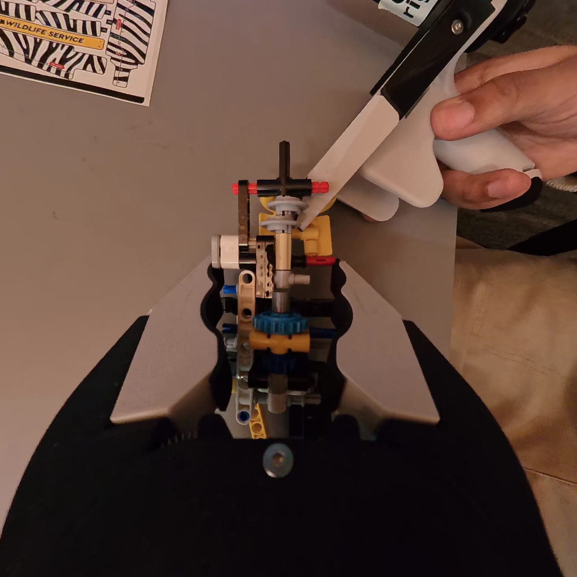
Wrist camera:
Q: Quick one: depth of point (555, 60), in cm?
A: 13.3 cm
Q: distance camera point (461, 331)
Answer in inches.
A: 9.7 in
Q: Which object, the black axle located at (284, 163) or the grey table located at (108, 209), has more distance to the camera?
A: The grey table
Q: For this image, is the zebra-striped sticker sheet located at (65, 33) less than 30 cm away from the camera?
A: Yes
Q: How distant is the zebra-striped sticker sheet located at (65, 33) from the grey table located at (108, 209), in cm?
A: 12.1 cm
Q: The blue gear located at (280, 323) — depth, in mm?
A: 109 mm
